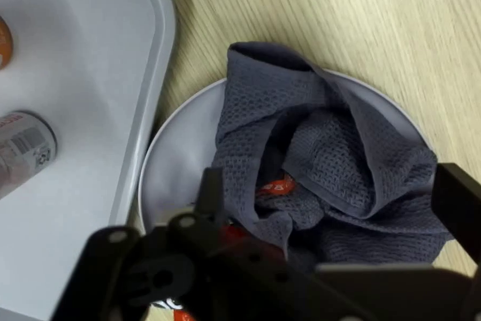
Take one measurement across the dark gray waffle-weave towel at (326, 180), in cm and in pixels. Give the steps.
Real size ≈ 20.8 cm
Edges: (224, 104), (432, 260)
Size in pixels = sqrt((432 - 224)^2 + (260 - 104)^2) = 260 px
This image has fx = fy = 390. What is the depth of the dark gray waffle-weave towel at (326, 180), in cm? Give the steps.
Distance from the camera = focal length * real size / size in pixels = 390 * 20.8 / 260 = 31.2 cm
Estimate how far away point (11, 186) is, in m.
0.297
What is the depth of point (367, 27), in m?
0.301
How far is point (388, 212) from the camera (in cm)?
32.0
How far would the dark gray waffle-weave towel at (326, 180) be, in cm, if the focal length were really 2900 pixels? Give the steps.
Distance from the camera = focal length * real size / size in pixels = 2900 * 20.8 / 260 = 232.0 cm
